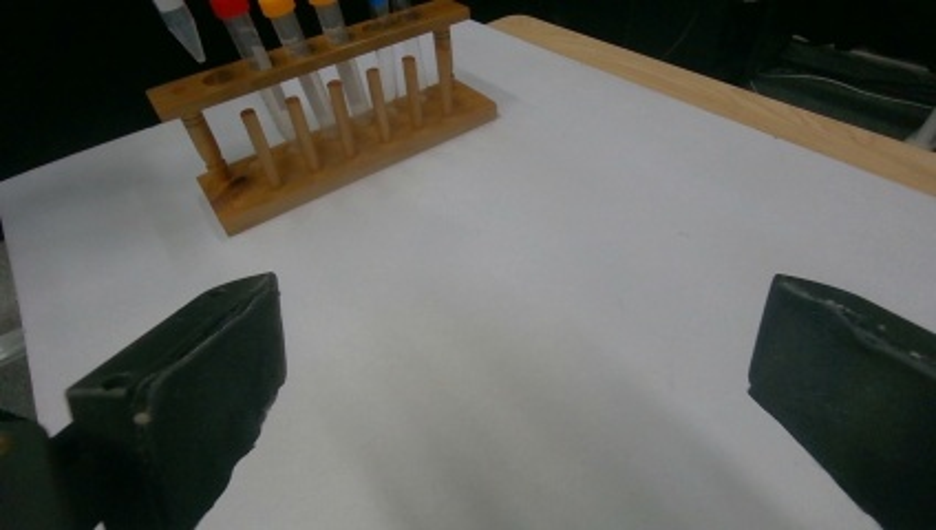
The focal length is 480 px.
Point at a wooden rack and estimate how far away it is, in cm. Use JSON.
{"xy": [259, 186], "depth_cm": 34.8}
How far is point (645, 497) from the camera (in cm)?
19.9
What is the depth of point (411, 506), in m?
0.203
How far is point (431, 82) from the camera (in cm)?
48.1
